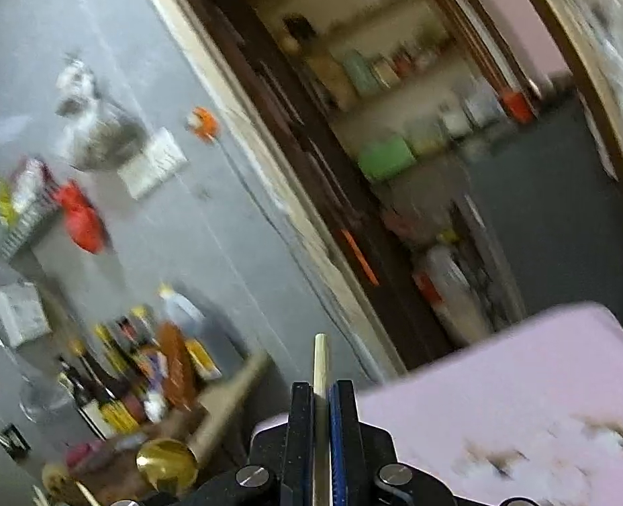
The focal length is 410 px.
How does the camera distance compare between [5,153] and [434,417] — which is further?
[5,153]

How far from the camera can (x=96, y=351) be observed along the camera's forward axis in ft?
3.413

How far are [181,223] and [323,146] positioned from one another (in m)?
0.856

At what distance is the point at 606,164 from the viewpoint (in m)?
0.934

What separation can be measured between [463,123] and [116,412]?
1.800 metres

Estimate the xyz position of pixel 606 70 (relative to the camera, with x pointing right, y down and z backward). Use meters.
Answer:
(0.562, -0.368, -0.587)

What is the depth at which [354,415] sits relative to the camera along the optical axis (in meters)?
0.097

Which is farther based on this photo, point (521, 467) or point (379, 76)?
point (379, 76)

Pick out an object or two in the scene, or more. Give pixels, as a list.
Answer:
- raised wooden chopstick (319,366)

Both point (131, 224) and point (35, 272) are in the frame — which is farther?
point (35, 272)

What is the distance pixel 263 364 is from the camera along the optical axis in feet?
2.941

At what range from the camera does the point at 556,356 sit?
36.4 cm

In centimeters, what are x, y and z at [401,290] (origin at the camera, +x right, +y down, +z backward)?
(35.0, 14.2, -157.2)

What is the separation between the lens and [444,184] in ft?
6.318

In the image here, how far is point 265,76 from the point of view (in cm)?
154.5

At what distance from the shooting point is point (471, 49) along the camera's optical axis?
1677 mm

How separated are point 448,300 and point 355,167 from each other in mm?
682

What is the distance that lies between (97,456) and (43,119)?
87.4 cm
